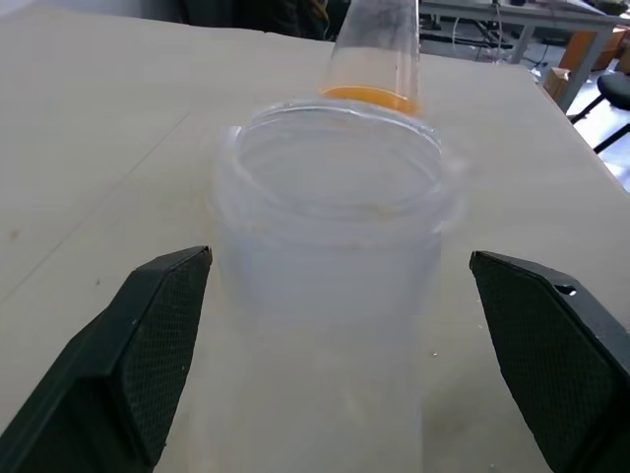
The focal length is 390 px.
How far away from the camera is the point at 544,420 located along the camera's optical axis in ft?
0.233

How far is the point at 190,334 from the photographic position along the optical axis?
87mm

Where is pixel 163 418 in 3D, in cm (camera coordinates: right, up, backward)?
(-2.8, -3.3, -7.1)

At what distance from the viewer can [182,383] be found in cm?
8.2

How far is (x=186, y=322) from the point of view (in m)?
0.084

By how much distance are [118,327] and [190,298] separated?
2.6cm

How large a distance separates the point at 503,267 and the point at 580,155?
362 mm

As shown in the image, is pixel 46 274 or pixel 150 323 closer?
pixel 150 323

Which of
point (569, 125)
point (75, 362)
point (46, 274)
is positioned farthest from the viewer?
point (569, 125)

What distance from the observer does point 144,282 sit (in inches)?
2.84

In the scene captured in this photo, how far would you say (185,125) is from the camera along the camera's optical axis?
347 millimetres

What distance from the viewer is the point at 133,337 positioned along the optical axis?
0.060 m

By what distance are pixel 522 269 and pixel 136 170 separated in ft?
0.913

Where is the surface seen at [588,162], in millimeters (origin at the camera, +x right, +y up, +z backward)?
(257, 71, -360)

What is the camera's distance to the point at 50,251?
0.221 metres

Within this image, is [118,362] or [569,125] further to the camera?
[569,125]

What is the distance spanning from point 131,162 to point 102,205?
0.056 metres

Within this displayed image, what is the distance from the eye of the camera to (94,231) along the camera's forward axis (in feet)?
0.776

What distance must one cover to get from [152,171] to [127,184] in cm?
2.1

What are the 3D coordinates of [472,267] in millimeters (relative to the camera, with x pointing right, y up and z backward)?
(43, -8, -105)

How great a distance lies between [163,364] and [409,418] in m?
0.111

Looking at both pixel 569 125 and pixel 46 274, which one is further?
pixel 569 125

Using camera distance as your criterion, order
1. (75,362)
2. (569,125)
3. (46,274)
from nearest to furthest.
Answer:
(75,362), (46,274), (569,125)
